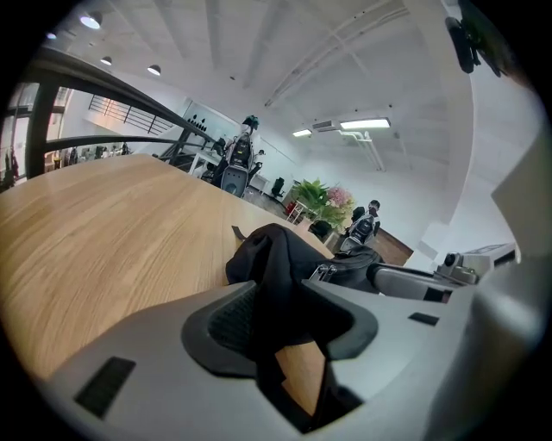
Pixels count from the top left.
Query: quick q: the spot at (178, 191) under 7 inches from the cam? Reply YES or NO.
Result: NO.
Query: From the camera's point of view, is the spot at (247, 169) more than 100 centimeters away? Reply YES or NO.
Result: YES.
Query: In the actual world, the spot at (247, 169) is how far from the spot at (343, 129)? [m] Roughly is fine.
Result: 2.57 meters.
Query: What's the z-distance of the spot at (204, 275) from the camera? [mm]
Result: 190 millimeters.
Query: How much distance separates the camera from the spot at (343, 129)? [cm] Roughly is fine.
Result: 246 centimeters.
